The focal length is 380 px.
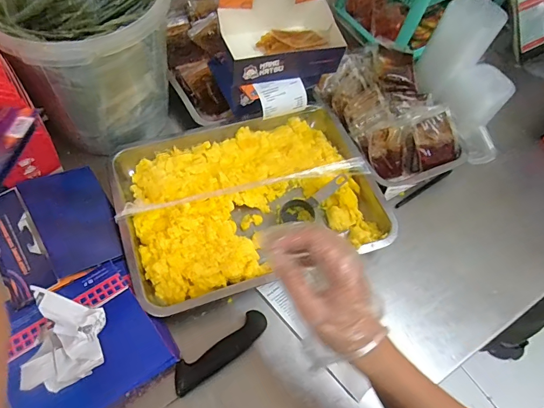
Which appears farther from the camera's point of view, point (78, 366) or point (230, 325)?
point (230, 325)

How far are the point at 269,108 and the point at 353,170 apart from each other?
169 millimetres

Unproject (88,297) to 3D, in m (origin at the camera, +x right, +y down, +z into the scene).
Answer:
(-0.239, 0.122, 0.470)

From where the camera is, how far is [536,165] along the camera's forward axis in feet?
2.581

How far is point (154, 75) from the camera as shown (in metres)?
0.581

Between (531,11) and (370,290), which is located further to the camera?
(531,11)

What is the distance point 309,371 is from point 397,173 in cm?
37.2

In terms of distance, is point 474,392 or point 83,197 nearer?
point 83,197

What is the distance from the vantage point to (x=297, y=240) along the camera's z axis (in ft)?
1.076

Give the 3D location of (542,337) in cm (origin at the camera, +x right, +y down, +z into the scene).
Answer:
(97.2, 48.7, 143.9)

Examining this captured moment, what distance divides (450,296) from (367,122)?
0.313 m

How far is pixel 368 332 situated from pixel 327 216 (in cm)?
31.7

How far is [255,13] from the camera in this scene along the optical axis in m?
0.678

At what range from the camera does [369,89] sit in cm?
71.6

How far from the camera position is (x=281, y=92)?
64.2cm

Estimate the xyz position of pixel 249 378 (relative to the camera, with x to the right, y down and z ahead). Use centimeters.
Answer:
(-3.1, 23.4, 49.6)

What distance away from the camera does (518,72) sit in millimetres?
854

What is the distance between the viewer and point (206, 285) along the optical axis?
513 millimetres

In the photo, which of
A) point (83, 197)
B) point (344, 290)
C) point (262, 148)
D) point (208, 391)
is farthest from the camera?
point (262, 148)

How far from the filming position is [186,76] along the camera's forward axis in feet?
2.324

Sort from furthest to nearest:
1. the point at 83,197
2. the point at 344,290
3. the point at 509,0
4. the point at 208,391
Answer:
the point at 509,0 > the point at 83,197 > the point at 208,391 > the point at 344,290

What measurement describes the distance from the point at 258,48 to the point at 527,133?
54.2cm

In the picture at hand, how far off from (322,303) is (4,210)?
1.579 feet
